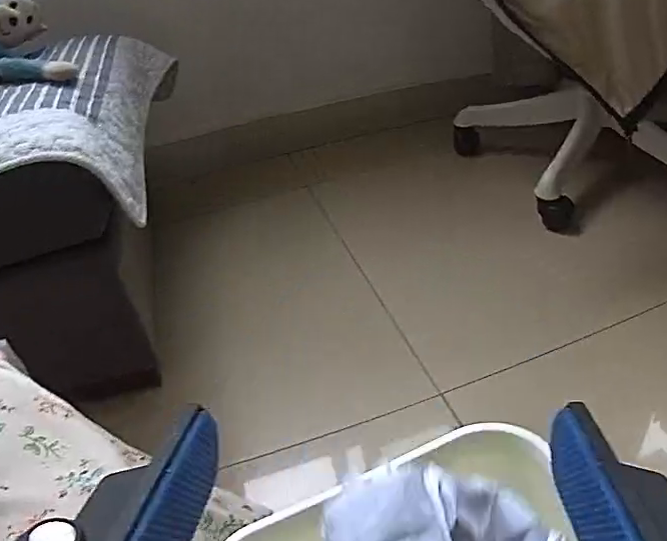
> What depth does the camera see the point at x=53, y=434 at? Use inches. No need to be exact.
17
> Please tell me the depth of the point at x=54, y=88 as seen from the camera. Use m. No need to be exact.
0.68
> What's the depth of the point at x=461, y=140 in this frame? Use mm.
1220
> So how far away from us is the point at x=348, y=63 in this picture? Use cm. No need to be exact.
127
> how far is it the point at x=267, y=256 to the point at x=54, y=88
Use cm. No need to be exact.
46
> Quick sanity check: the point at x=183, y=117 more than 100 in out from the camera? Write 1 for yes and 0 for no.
0
